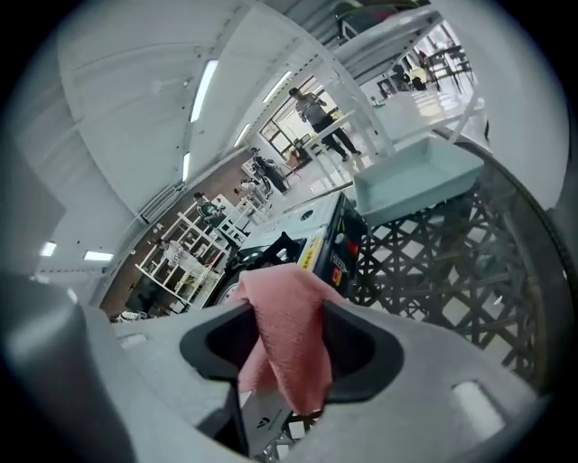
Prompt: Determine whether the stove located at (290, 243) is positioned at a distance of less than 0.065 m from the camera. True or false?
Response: False

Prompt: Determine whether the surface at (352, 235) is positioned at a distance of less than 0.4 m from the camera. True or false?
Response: True

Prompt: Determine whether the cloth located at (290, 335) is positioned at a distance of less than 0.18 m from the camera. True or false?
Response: True

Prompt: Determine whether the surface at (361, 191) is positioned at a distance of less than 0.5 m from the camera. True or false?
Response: True

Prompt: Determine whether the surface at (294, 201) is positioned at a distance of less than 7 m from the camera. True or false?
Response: True

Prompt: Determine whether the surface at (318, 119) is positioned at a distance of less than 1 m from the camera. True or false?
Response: False

